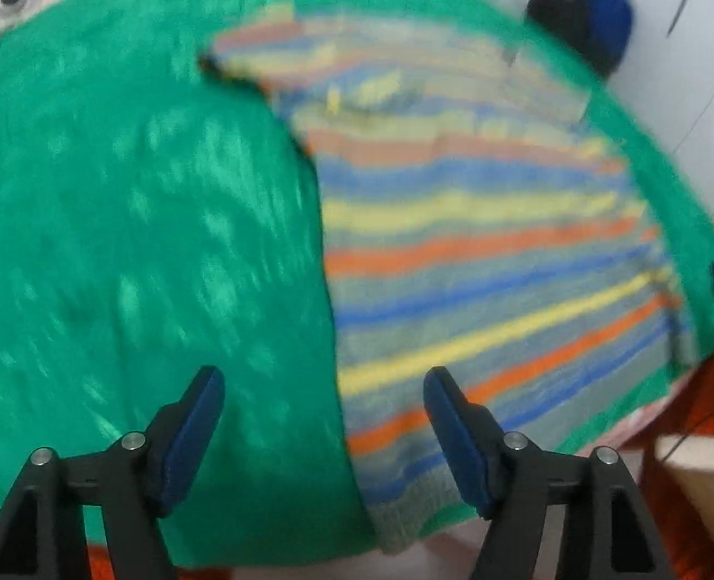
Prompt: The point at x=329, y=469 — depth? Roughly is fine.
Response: Its depth is about 13 centimeters.

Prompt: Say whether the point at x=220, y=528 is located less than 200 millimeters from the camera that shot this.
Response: yes

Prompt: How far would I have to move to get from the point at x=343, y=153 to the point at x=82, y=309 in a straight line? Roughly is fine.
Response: Roughly 17 centimeters.

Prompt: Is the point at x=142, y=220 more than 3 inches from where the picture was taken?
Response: yes

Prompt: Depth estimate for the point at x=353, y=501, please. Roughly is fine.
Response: Roughly 13 centimeters.

